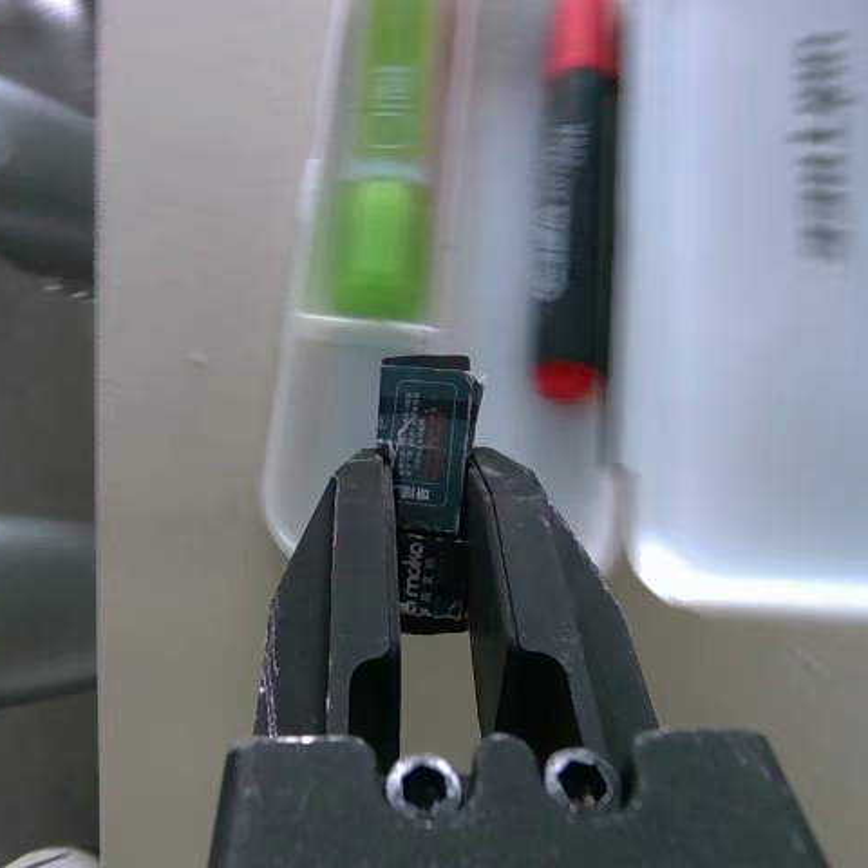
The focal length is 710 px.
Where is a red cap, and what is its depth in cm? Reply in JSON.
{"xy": [565, 380], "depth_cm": 18.0}
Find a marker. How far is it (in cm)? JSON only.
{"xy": [575, 185], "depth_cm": 18.3}
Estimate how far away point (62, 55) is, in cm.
104.2
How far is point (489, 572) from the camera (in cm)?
9.4
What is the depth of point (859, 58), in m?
0.141
